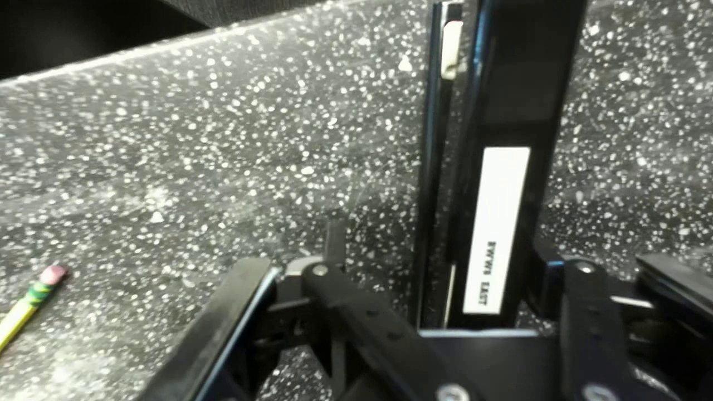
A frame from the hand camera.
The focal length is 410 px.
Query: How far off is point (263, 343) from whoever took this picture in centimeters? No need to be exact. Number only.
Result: 11
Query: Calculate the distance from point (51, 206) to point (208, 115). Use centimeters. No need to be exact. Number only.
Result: 8
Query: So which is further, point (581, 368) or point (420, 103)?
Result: point (420, 103)
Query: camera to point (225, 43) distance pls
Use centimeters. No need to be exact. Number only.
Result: 17
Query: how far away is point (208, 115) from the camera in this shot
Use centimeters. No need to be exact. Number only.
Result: 18
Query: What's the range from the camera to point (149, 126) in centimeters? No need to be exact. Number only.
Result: 18
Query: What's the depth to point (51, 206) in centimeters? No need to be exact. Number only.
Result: 18
